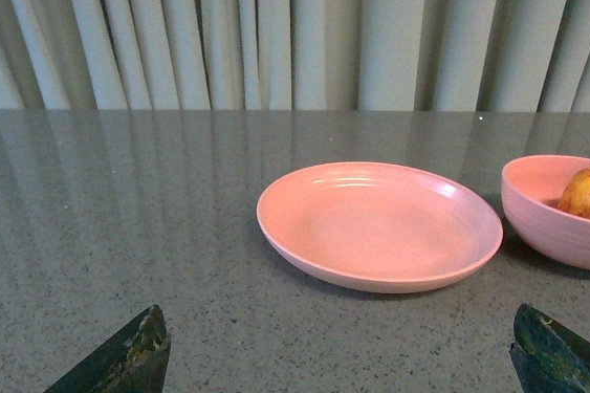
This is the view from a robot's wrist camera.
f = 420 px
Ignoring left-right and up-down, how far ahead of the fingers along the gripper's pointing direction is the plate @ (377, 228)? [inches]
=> 9.1
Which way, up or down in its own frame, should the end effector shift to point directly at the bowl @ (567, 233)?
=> down
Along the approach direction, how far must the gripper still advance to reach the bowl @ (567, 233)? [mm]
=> 161
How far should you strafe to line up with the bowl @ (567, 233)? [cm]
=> right by 17.5
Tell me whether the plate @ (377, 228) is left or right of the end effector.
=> right
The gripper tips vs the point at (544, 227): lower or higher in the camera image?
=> lower
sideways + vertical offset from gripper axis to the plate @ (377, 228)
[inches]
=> right by 2.5 and down by 4.5
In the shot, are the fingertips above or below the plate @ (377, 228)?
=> below
